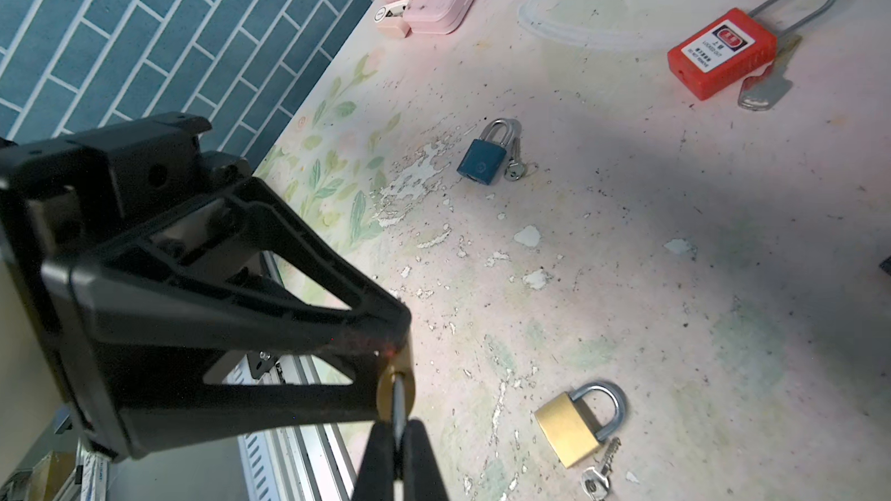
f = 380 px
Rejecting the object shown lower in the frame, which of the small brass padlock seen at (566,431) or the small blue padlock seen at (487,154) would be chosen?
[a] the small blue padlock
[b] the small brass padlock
[a]
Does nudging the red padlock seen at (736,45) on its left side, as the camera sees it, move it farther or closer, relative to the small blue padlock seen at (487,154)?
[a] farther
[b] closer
[a]
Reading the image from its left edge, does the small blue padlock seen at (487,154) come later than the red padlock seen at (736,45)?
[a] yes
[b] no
[b]
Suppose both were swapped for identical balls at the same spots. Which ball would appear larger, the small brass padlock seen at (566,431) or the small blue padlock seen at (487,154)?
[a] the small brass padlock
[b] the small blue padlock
[a]
